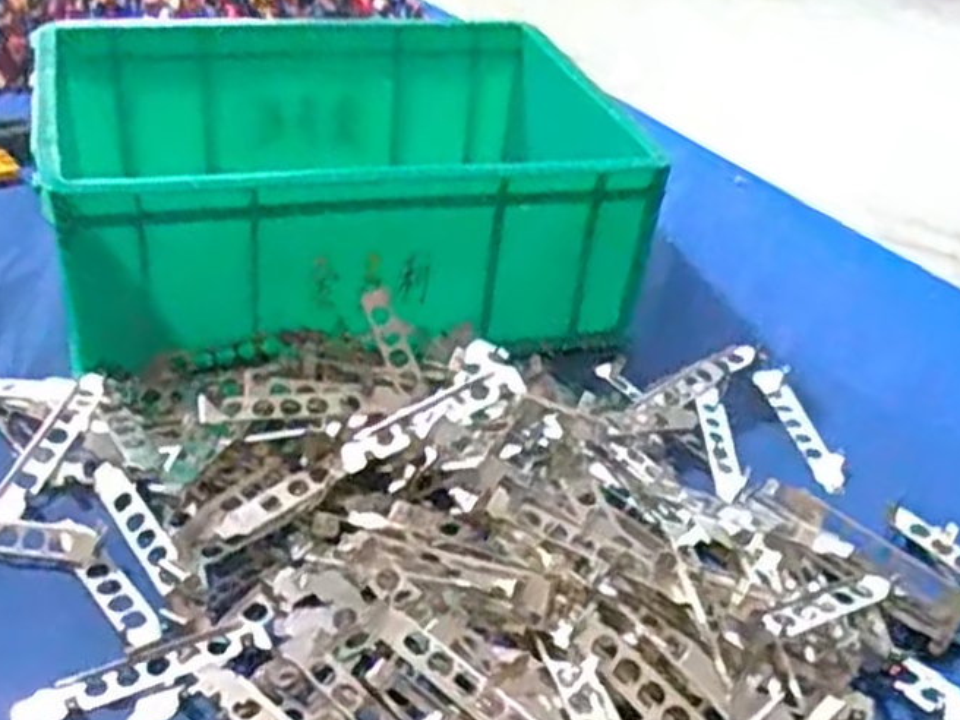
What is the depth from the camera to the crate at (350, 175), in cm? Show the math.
Opposite edges: (35, 187), (664, 187)
Real size parallel to the image plane ≈ 47.2 cm
Apparent size = 664 − 35 = 629 px
Focal length ≈ 1100 px
Distance = focal length × real size ÷ apparent size = 1100 × 47.2 ÷ 629 = 82.5 cm
